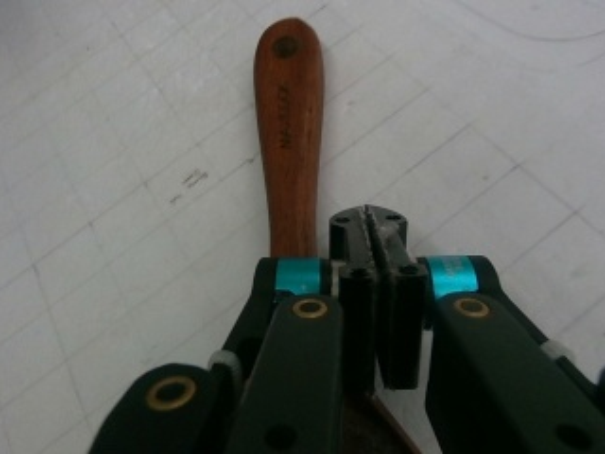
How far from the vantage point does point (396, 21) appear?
0.481ft

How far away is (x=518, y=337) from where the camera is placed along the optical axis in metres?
0.059

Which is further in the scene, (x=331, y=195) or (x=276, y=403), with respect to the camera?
(x=331, y=195)

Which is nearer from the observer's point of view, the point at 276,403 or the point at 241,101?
the point at 276,403

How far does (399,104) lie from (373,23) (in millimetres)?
39

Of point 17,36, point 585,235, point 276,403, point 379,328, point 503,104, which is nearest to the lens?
point 276,403

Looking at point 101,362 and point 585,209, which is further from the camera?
point 101,362

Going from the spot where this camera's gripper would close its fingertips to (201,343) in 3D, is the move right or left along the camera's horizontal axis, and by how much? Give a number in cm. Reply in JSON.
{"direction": "left", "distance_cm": 4.3}

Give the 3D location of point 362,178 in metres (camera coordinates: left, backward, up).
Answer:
(-0.018, -0.126, 0.015)

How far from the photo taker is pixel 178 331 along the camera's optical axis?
12.3 cm

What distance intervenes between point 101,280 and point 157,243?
2.2 centimetres

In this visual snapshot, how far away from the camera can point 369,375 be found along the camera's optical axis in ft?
0.252

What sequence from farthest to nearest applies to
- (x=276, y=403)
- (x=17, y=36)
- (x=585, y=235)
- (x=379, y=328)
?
(x=17, y=36) > (x=585, y=235) > (x=379, y=328) > (x=276, y=403)

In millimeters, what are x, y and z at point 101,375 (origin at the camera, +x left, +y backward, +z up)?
(60, -124, -44)

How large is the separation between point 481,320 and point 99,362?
112 mm

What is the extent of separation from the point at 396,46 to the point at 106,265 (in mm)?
124

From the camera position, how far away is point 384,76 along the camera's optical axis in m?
0.139

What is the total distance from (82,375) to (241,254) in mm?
60

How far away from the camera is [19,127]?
0.179 m

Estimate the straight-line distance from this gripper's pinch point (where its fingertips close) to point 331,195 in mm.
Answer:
22

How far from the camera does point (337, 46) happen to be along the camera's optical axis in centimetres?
15.0

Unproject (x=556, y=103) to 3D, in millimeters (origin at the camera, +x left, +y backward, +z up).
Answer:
(-76, -119, 37)

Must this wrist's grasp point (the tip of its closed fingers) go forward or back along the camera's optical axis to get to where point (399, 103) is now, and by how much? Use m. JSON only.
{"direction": "forward", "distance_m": 0.021}

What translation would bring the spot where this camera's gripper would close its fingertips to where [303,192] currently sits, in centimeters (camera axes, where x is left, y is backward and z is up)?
(1.4, -0.3, 1.6)

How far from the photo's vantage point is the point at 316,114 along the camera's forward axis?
0.424 feet

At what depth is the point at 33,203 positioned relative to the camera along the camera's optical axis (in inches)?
6.28

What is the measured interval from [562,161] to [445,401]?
8.2cm
